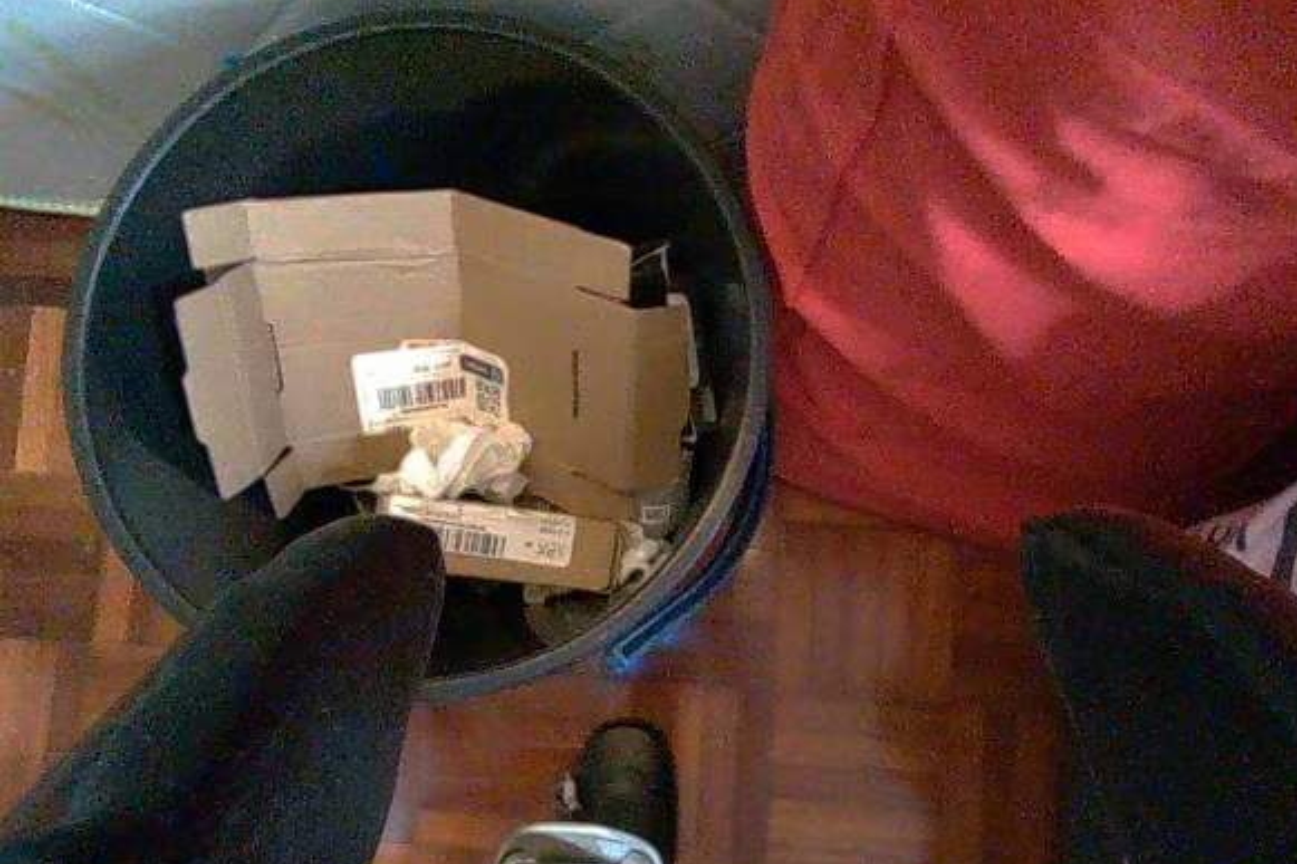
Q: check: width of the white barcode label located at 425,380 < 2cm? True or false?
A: false
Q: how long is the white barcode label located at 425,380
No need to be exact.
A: 8cm
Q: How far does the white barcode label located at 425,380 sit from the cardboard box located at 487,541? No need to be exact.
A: 11cm
